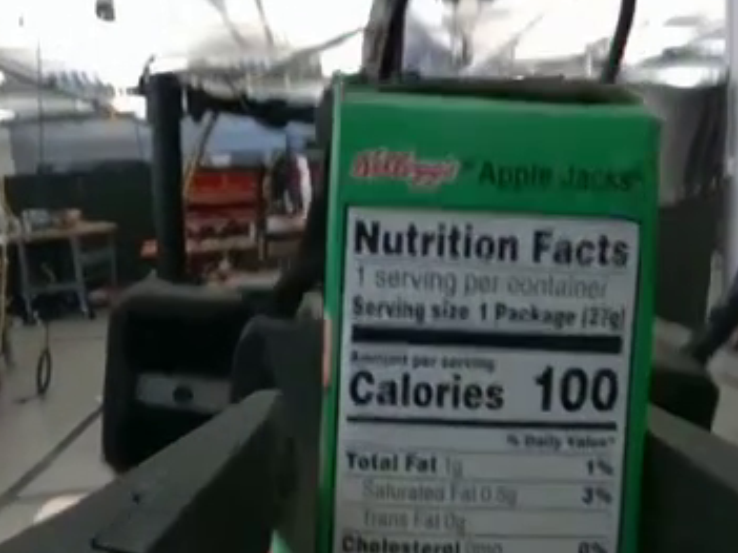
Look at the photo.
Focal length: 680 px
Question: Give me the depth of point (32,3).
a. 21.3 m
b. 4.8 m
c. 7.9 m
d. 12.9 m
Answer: b

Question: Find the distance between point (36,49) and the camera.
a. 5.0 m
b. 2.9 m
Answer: a

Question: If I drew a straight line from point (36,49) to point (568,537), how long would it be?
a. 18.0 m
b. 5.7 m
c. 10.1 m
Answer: b

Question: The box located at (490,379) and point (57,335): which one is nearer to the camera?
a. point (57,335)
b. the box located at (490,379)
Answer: b

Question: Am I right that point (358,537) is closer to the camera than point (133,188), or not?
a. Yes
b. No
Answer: a

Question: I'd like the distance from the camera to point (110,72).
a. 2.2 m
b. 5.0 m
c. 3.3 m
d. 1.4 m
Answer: b

